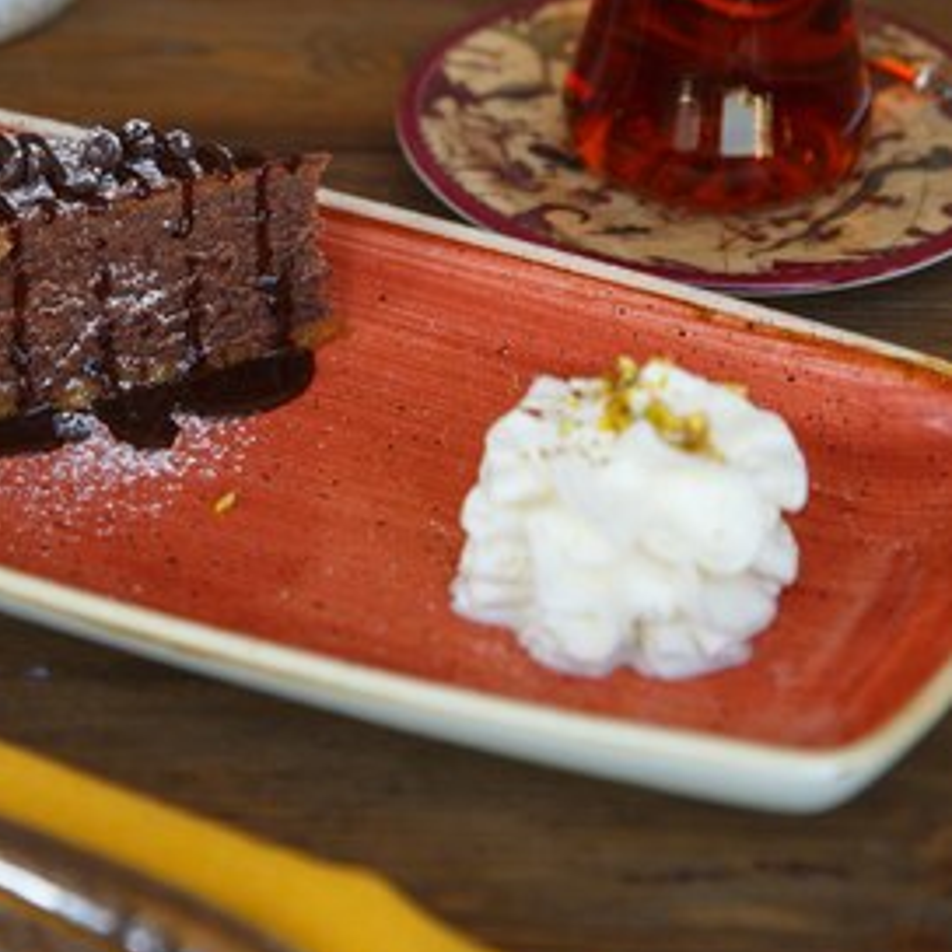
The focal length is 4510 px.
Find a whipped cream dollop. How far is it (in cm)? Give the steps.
Pixel: (631, 523)
Opposite edges: (460, 565), (806, 481)
Apparent size = √((806 − 460)² + (565 − 481)²) = 356 px
Real size ≈ 5.3 cm
Distance = focal length × real size ÷ apparent size = 4510 × 5.3 ÷ 356 = 67.1 cm
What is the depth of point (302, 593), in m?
0.694
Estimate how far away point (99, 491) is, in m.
0.715
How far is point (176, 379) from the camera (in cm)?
74.5
